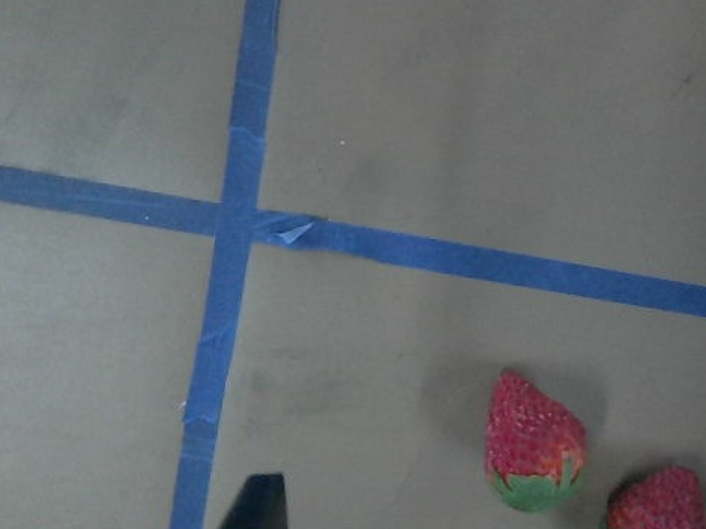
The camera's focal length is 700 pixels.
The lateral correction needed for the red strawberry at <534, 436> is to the right.
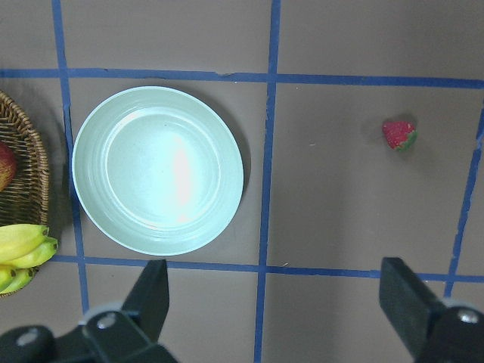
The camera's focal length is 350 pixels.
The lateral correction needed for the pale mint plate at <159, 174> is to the left.
